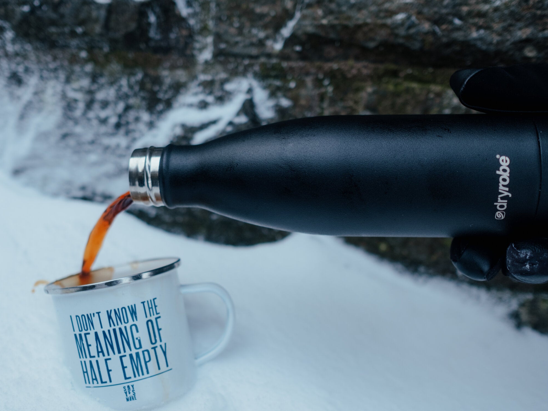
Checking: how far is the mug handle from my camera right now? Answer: approx. 37.2 centimeters
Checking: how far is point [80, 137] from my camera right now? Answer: approx. 47.1 centimeters
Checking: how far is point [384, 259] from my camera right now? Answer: approx. 47.4 centimeters
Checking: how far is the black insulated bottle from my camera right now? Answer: approx. 30.3 centimeters
